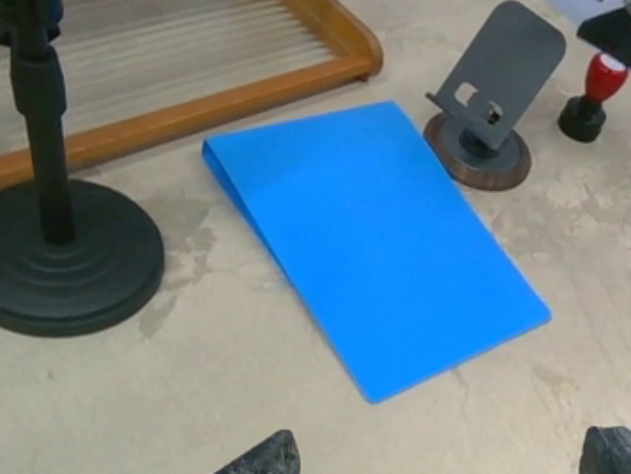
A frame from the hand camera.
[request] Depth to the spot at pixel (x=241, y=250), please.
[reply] 53 cm
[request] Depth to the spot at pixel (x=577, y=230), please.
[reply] 59 cm
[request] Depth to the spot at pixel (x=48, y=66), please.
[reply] 39 cm
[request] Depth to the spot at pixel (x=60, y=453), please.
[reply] 42 cm
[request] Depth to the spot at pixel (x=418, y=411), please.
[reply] 46 cm
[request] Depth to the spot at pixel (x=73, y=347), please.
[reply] 46 cm
